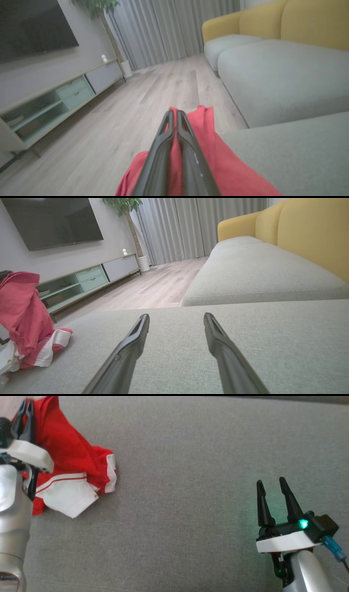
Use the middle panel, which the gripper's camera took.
d(the garment at [25, 317], the potted plant at [125, 206]) (feet): 11.3
distance camera to the garment at [25, 317] (feet): 0.9
depth of the potted plant at [125, 206] (feet): 9.2
distance camera to pixel [231, 376] (feet): 0.2
measured depth of the low TV cabinet at [89, 279] (feet): 6.6
